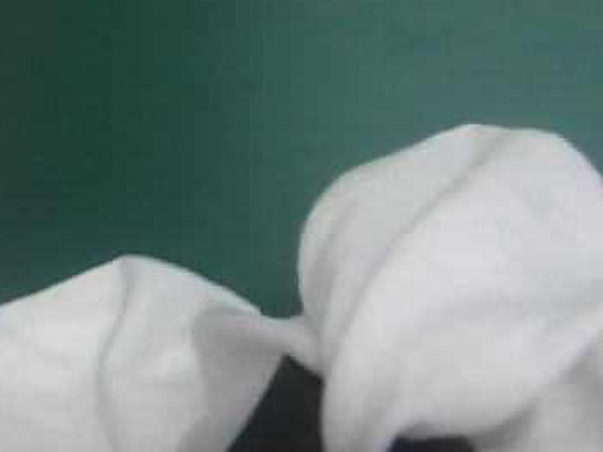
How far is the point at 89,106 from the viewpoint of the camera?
0.895 feet

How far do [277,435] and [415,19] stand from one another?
193mm

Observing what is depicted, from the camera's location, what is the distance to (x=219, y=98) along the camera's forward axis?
0.267m

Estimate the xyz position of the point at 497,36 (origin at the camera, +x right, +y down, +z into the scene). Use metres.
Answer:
(0.061, -0.058, 0.256)

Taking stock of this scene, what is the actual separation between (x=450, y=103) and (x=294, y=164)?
51 millimetres

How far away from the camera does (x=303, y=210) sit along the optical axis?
0.846 feet

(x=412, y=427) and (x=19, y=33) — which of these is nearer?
(x=412, y=427)

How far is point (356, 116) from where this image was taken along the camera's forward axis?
0.259 metres

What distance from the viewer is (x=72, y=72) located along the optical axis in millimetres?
275

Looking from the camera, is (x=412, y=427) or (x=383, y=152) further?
(x=383, y=152)

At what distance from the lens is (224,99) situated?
26.6 centimetres

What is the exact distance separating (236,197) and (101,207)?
0.142 ft

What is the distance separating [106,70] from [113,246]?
0.057 m

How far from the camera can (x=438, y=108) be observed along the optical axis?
0.256 m

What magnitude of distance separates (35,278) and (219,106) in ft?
0.258

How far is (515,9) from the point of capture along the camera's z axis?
10.08 inches

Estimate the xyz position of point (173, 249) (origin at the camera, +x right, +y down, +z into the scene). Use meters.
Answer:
(-0.039, 0.007, 0.262)

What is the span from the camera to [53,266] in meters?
0.268

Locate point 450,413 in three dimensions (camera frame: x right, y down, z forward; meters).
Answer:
(0.018, 0.022, 0.100)

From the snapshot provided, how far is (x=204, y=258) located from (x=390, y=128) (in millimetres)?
70
